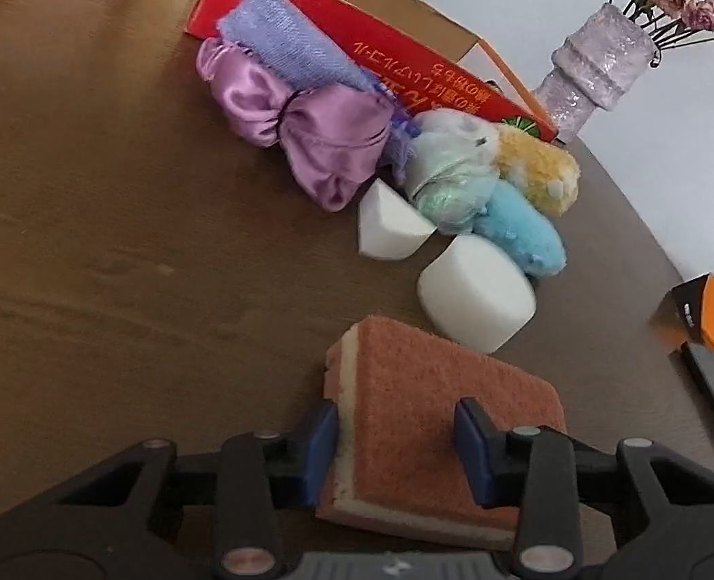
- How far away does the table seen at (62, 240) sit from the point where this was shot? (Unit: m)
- 0.169 m from the camera.
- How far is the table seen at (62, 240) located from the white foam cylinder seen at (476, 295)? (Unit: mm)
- Around 188 mm, point to point.
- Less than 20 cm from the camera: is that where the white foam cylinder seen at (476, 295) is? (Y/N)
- N.
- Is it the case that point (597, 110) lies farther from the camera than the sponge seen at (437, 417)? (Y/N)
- Y.
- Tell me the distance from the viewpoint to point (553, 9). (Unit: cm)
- Roughly 115.8 cm.
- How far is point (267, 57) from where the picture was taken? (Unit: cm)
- About 25.4 cm from the camera.
